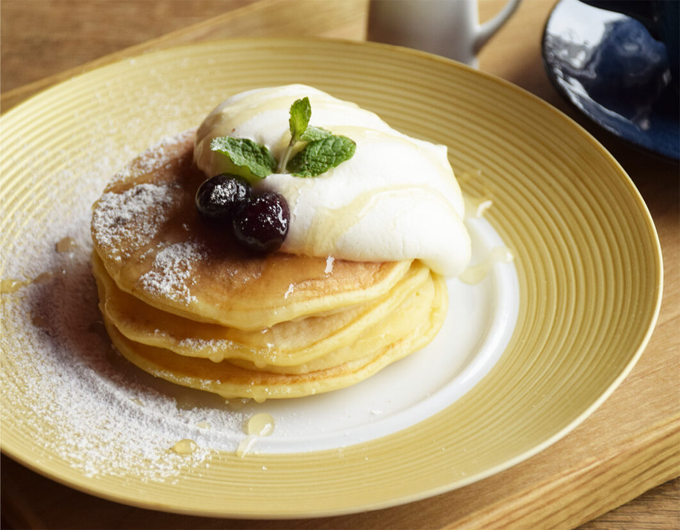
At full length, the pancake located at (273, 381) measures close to 0.10 meters.
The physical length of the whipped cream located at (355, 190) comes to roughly 0.09 meters.
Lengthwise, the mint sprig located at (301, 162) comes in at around 0.05 meters.
